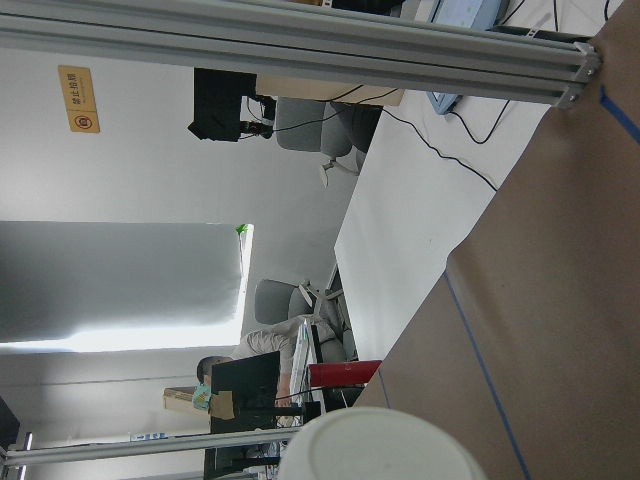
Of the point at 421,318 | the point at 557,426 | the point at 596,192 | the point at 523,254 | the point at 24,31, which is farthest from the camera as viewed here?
the point at 421,318

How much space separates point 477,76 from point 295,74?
193 millimetres

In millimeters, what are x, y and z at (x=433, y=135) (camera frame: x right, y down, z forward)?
(263, -241, 1082)

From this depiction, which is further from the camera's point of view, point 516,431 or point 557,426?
point 516,431

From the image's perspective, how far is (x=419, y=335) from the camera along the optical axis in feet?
3.023

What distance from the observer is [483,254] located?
2.344 feet

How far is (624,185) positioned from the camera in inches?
18.91

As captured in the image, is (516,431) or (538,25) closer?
(516,431)

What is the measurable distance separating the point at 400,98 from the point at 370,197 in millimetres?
341

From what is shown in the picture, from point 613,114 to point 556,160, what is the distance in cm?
9.0

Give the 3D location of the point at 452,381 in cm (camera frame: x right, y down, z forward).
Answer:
(22.8, 24.8, 80.2)

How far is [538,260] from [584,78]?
225 mm

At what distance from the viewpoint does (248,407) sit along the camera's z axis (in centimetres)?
219.4

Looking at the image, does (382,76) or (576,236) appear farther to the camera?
(576,236)

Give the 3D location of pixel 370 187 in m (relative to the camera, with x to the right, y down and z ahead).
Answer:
(0.157, -0.163, 1.473)

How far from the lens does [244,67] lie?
437 millimetres

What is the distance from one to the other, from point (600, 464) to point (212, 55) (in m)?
0.590

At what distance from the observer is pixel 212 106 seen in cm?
118.8

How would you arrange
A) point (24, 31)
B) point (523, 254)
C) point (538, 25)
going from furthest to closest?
point (538, 25) > point (523, 254) > point (24, 31)

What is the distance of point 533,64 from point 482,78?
0.186ft

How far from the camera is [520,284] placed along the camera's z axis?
2.081ft

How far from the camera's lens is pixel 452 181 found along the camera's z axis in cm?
99.8

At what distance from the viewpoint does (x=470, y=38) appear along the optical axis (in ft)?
1.503
